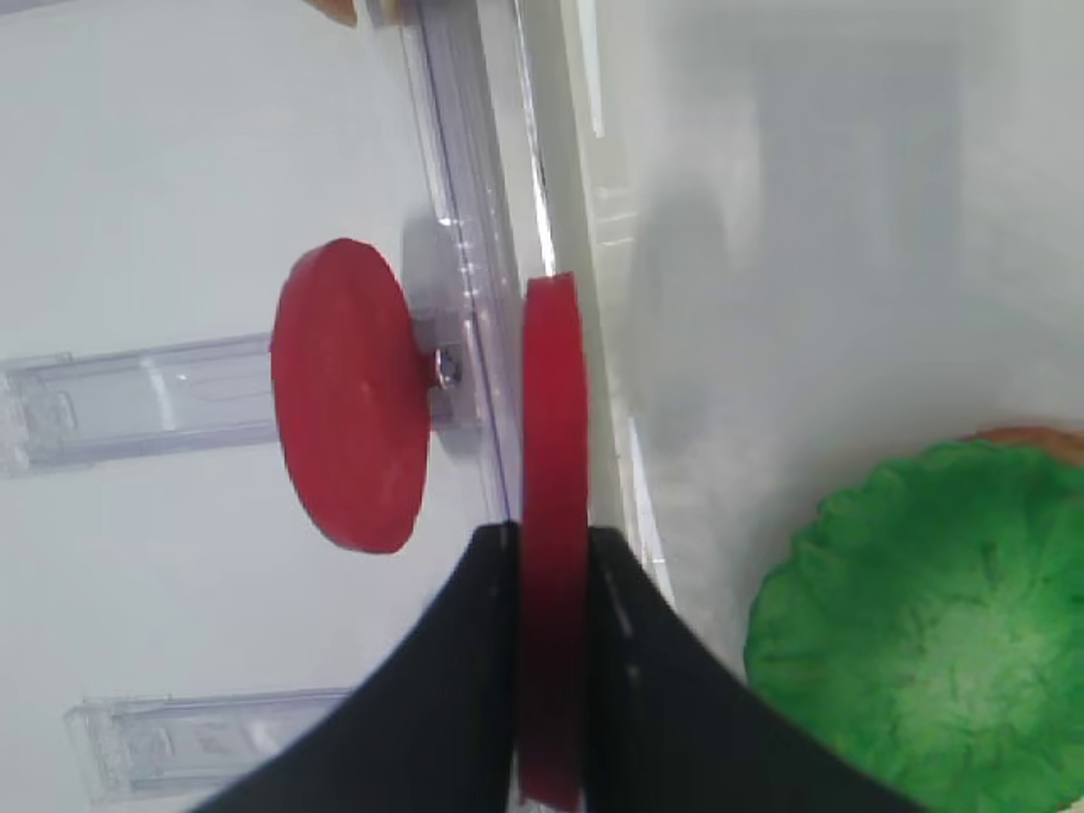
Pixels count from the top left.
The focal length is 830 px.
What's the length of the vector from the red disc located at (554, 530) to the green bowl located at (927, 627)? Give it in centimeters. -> about 18.3cm
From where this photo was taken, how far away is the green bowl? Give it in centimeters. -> about 23.6cm
